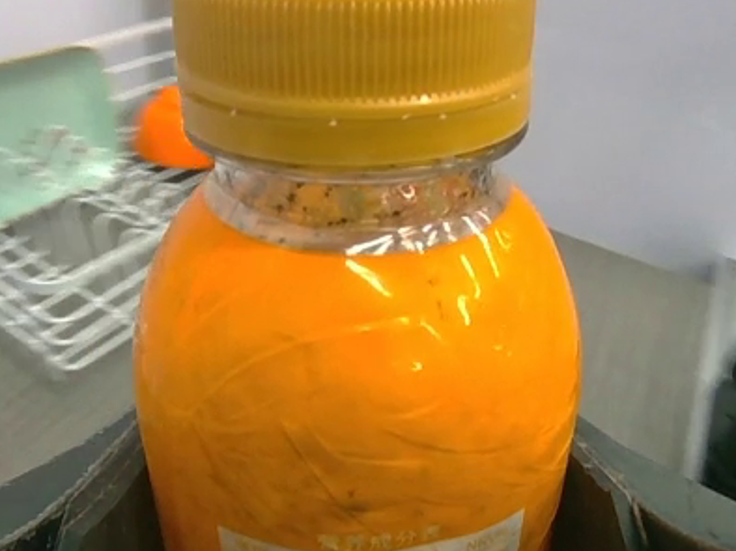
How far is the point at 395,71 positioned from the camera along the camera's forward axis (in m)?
0.069

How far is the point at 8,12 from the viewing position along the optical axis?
29.69 inches

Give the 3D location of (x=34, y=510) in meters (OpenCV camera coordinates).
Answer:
(-0.038, 0.027, 0.082)

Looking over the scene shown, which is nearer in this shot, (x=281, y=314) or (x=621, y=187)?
(x=281, y=314)

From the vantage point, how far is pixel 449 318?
0.080 meters

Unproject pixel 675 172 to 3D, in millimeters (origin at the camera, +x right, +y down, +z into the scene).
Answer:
(318, -106, 760)

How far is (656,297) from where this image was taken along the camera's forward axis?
729 mm

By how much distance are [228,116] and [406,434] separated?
0.038 metres

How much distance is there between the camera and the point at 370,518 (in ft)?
0.271

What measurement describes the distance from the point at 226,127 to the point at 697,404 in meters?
0.625

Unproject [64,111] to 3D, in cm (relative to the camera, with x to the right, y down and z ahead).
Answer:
(-28.4, -15.3, 69.3)

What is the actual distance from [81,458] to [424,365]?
0.176 ft

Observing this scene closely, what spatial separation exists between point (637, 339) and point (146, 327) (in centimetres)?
64.7

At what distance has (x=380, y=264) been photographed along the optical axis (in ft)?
0.261

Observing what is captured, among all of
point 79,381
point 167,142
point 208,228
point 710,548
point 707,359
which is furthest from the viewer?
point 167,142

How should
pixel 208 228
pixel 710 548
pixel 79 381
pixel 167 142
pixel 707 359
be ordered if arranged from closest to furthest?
pixel 710 548
pixel 208 228
pixel 79 381
pixel 707 359
pixel 167 142

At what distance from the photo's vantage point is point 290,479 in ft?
0.265

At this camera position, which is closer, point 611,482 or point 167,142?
point 611,482

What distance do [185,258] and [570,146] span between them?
29.87 inches

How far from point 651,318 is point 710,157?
180mm

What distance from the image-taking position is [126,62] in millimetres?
913

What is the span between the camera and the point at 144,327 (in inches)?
3.62

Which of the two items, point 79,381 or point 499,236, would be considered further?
point 79,381
